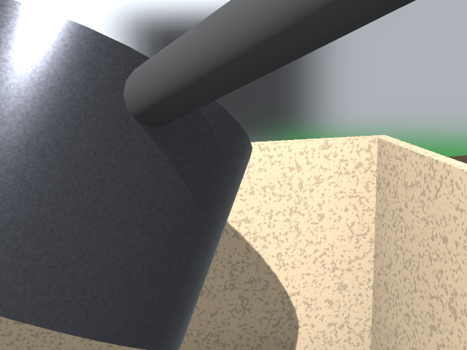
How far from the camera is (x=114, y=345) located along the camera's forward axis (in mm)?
365

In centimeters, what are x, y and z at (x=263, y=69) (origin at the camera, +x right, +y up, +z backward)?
(0.8, 2.7, -13.6)

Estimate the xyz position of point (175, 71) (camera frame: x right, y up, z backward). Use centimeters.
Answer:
(-1.7, 3.0, -15.2)

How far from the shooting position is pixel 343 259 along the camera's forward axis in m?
0.38

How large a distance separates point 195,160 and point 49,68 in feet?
0.20

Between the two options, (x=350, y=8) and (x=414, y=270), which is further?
(x=414, y=270)

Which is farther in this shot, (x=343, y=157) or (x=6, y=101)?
(x=343, y=157)

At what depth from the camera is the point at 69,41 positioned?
17.1cm

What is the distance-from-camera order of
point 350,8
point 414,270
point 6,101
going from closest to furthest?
point 350,8 < point 6,101 < point 414,270

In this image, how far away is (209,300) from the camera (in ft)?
1.20

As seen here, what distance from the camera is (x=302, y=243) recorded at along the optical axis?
1.205 ft

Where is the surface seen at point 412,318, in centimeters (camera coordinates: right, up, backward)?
(11.1, -8.8, -32.2)

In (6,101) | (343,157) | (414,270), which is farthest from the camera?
(343,157)

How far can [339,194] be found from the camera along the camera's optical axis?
36.3cm

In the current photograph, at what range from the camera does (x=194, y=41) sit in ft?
0.47

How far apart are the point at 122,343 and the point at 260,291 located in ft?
0.66

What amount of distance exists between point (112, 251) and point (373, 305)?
0.26 metres

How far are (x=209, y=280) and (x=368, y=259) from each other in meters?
0.12

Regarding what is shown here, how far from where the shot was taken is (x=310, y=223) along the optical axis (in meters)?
0.36

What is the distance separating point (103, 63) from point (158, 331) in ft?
0.33

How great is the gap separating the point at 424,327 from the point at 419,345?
0.049ft

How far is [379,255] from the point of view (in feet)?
1.21

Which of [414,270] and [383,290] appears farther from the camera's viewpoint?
[383,290]
